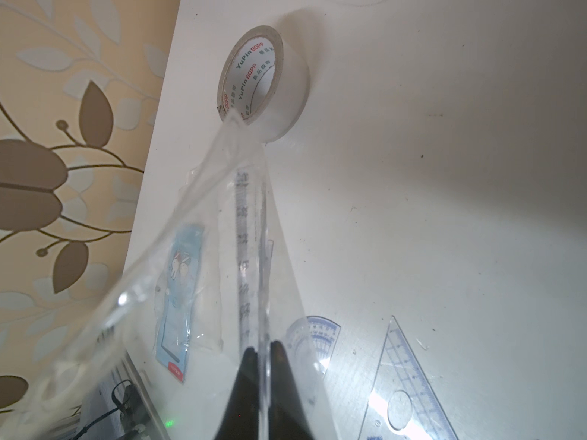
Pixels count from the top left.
Operator: Which is closer to the hand's fingertips, the tape roll or the ruler at x=405, y=418?
Robot: ruler
